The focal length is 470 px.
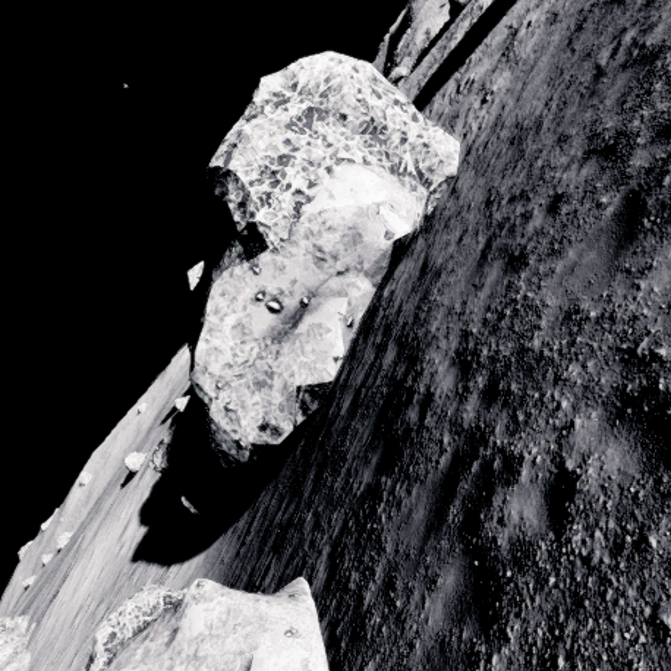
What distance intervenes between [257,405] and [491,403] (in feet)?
34.7

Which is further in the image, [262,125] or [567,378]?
[262,125]

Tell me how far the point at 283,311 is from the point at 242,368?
2.45 meters

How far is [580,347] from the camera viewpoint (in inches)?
214

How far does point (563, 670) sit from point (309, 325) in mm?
12440

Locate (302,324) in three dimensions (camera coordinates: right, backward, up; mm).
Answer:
(-1120, -15433, 350)

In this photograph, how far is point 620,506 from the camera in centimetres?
376

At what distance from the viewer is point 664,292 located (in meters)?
4.80

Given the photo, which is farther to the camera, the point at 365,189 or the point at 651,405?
the point at 365,189

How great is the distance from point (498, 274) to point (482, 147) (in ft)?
29.5

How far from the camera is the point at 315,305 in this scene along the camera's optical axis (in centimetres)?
1521

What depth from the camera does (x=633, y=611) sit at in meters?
3.16

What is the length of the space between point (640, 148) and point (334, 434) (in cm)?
923

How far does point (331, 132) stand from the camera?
50.1ft

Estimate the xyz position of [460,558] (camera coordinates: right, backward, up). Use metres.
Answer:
(1.35, -5.06, -2.42)

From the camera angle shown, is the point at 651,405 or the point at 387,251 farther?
the point at 387,251

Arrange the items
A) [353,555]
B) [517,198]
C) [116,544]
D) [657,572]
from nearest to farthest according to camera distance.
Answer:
[657,572], [353,555], [517,198], [116,544]

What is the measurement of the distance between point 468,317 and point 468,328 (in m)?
0.40

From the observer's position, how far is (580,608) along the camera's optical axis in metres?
3.51

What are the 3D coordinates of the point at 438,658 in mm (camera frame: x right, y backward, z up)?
(990, -4453, -3124)

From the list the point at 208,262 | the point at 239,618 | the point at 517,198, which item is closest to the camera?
the point at 239,618

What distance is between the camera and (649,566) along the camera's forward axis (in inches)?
128

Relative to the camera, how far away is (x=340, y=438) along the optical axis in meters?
12.3
